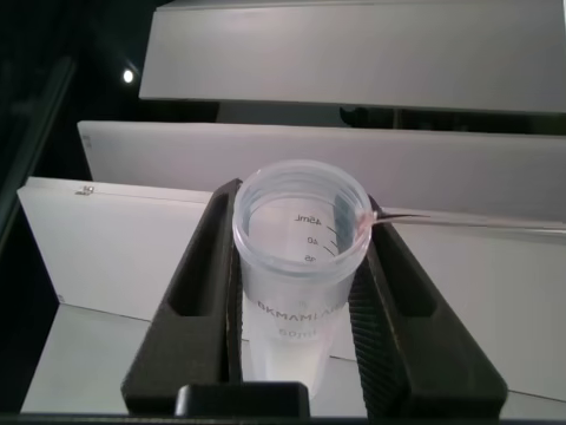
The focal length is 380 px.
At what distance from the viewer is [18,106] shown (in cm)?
221.6

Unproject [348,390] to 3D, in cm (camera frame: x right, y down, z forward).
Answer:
(15.9, 43.5, 94.6)

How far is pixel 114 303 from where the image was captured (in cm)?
116.4

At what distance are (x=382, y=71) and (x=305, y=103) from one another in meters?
0.294

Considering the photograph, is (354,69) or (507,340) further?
(354,69)

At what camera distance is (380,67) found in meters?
1.406

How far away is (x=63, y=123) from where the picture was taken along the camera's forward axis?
7.076 feet

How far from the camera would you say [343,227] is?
10.6 cm

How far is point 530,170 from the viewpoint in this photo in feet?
3.104

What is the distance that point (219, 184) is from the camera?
1158mm

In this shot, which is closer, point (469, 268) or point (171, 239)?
point (469, 268)

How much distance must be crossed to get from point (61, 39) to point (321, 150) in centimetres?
217.1

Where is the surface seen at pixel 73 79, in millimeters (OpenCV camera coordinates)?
(-1235, -783, 2147)

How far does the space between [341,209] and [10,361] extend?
2821 millimetres

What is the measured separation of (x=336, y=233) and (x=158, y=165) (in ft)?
3.814

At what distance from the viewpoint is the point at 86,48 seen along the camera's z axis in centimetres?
227.6

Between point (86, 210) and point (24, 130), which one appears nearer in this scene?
point (86, 210)

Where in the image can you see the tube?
(303, 253)
